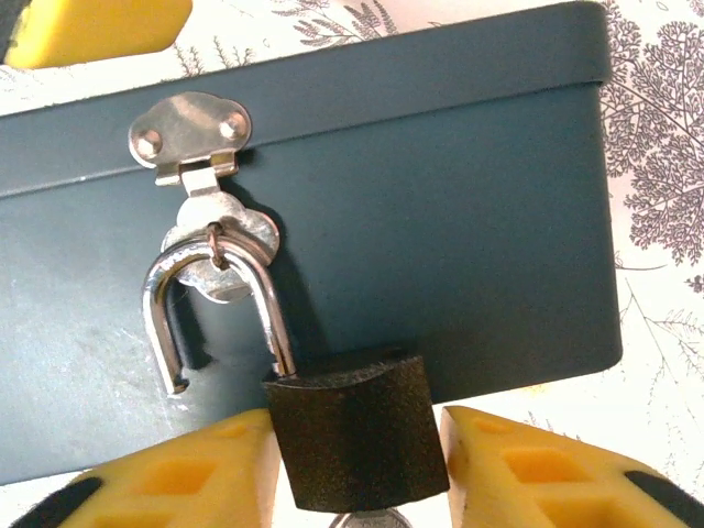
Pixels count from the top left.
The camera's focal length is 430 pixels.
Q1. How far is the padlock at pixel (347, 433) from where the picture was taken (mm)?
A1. I'd estimate 77 mm.

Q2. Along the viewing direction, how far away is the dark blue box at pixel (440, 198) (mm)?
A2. The dark blue box at pixel (440, 198) sits about 85 mm away.

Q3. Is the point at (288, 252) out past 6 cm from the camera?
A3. yep

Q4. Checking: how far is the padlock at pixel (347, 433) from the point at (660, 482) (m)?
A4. About 0.048 m.

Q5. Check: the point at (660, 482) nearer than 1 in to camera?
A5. nope

